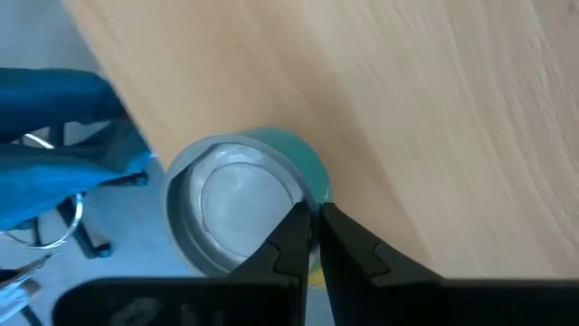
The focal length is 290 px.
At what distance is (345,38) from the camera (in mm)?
137

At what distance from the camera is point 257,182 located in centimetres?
11.5

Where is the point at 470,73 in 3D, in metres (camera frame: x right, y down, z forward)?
(0.083, -0.040, 0.132)

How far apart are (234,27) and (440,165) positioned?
0.402ft

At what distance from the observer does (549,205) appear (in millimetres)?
139

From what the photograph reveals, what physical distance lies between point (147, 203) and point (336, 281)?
1.295 metres

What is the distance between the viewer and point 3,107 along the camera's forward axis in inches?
25.51

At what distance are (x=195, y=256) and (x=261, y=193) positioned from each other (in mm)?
42

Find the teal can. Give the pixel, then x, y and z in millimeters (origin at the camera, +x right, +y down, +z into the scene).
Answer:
[237, 217], at (-22, 23, 121)

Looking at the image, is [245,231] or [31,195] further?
[31,195]

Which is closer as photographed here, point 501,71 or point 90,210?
point 501,71

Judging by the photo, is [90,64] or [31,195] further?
[90,64]

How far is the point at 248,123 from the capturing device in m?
0.155

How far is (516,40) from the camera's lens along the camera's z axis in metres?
0.126

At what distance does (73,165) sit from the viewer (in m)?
0.735

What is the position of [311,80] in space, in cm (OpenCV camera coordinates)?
(1.1, -4.0, 14.4)

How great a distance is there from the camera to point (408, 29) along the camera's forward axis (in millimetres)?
132

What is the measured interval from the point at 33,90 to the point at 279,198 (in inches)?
35.10
